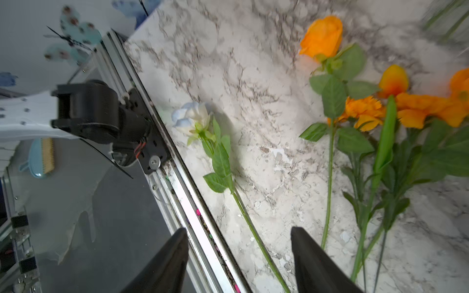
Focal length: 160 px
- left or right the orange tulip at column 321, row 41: Right
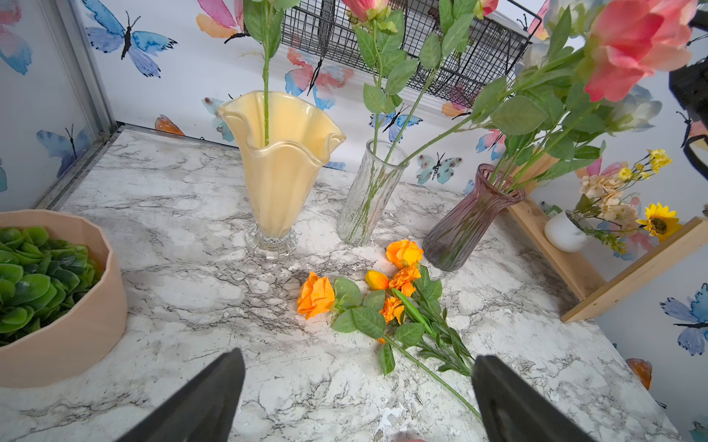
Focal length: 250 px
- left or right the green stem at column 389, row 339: Right
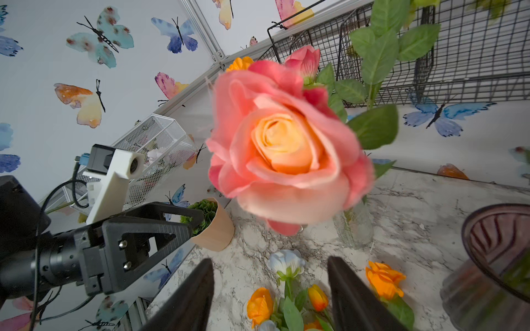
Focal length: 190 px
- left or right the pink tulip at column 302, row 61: Right
